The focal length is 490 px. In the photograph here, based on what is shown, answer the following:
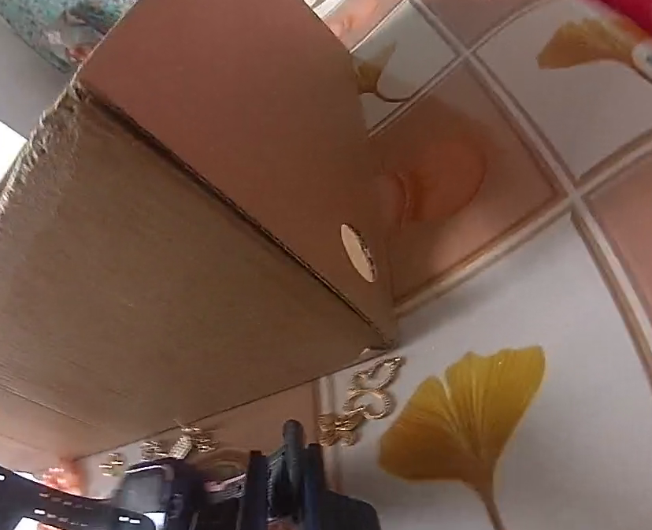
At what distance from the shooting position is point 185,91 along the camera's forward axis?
0.344 ft

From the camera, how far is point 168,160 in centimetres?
9.2

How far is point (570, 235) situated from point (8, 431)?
0.252 metres

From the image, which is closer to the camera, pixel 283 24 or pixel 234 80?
pixel 234 80

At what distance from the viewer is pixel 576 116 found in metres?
0.134

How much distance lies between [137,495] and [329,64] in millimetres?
213

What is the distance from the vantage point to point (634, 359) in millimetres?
92

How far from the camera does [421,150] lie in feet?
0.610

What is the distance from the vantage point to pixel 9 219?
0.097 metres

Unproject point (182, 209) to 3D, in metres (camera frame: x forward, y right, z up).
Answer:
(0.099, -0.030, 0.012)

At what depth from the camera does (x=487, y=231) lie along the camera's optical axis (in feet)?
0.467

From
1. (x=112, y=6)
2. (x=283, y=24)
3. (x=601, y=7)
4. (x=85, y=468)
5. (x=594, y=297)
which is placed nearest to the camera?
(x=594, y=297)

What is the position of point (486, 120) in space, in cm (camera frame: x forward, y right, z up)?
(16.5, 5.8, 5.4)

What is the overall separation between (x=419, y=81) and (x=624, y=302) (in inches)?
5.75

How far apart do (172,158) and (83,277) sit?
0.045 metres

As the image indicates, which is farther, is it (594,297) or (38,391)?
(38,391)

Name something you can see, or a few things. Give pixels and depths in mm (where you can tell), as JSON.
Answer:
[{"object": "watch strap", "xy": [285, 450]}, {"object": "table", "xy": [639, 268], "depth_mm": 100}]

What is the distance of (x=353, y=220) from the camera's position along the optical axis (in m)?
0.156
